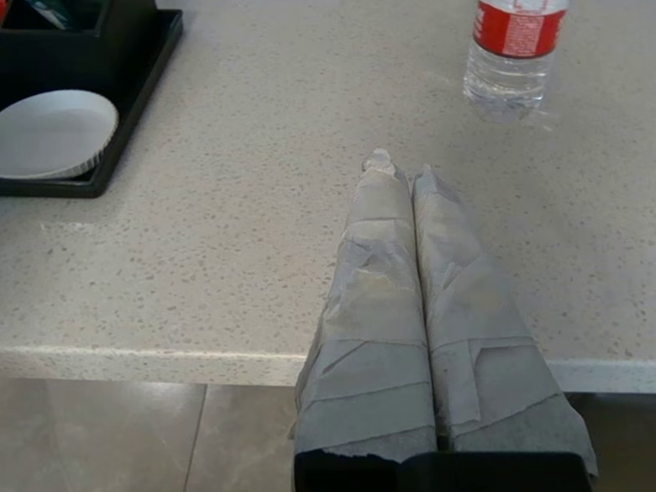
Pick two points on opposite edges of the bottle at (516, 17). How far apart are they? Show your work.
Real span ≈ 6.3 cm
Edge pixels: (476, 11), (560, 24)
Span in pixels = √((560 − 476)² + (24 − 11)²) = 85 px
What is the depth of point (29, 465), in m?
1.046
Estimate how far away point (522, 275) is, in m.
0.346
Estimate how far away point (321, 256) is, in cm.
35.6
